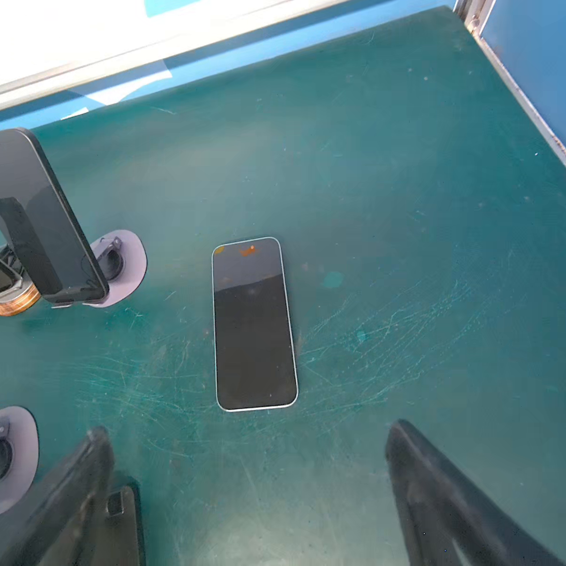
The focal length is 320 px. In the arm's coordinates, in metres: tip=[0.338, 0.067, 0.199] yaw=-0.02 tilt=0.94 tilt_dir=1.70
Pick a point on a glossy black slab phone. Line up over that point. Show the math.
Glossy black slab phone: at (254, 345)
Spot straight below the gripper: (285, 431)
Gap right in the picture ≈ -0.024 m
Gap up in the picture ≈ 0.067 m
Picture right, in the arm's axes = (cos(yaw), sin(yaw)) = (cos(-0.02), sin(-0.02)) = (1.000, -0.020)
Picture up, in the arm's axes = (-sin(yaw), cos(yaw)) = (0.020, 1.000)
Move = gap right × picture right + gap up × picture up = -0.024 × (1.000, -0.020) + 0.067 × (0.020, 1.000) = (-0.023, 0.067) m
Target = tip + move = (0.338, 0.067) + (-0.023, 0.067) = (0.315, 0.134) m
Distance to move = √((-0.023)² + 0.067²) = 0.071 m
Lined up to begin with (within 0.02 m)? 0.071 ≥ 0.02, so no
